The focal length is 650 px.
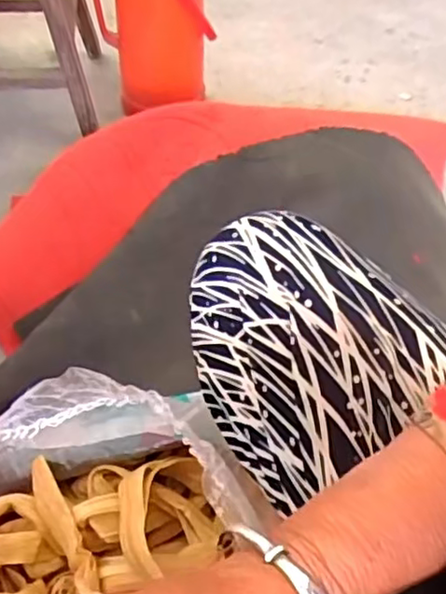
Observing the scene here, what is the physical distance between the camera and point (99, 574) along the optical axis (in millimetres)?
533

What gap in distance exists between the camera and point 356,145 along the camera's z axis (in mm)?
816

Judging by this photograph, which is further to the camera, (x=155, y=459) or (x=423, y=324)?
(x=155, y=459)

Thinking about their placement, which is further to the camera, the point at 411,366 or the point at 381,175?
the point at 381,175

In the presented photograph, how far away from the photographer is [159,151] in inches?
34.33

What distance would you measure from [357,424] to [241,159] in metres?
0.475

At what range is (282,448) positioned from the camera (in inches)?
15.92

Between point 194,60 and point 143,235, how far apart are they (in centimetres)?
63.8

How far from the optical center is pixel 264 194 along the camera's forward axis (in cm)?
78.2

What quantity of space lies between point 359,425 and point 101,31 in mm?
1097

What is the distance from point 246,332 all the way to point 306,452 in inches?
3.33

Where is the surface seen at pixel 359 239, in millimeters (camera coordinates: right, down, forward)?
(157, -66, 760)

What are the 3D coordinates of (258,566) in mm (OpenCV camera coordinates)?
(13, 97, 232)

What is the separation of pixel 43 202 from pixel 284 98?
737mm

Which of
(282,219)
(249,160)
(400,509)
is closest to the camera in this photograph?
(400,509)

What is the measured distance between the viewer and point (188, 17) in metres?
1.164

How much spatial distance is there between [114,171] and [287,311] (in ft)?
1.721

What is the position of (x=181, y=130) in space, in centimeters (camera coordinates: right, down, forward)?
(-5.5, -21.7, 86.5)

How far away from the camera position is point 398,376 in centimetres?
38.7

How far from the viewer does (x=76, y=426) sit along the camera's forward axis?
0.542 m

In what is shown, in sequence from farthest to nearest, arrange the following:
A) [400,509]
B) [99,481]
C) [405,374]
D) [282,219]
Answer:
[99,481]
[282,219]
[405,374]
[400,509]

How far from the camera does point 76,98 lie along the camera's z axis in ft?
3.657

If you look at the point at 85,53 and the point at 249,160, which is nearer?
the point at 249,160
